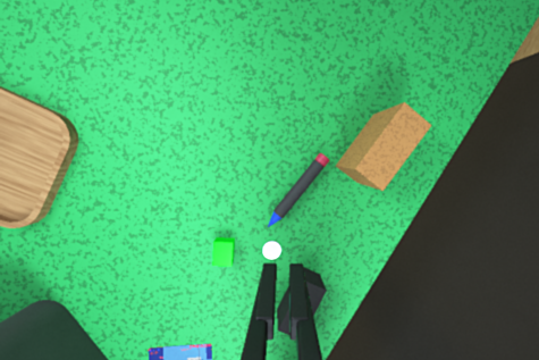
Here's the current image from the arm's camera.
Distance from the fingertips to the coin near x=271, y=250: 21.2cm.
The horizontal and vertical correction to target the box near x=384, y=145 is 10.8cm right and 3.2cm up.
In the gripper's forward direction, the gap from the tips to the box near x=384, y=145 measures 14.6cm.
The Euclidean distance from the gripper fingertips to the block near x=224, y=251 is 20.7cm.
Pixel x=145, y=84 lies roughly 29.5cm from the fingertips.
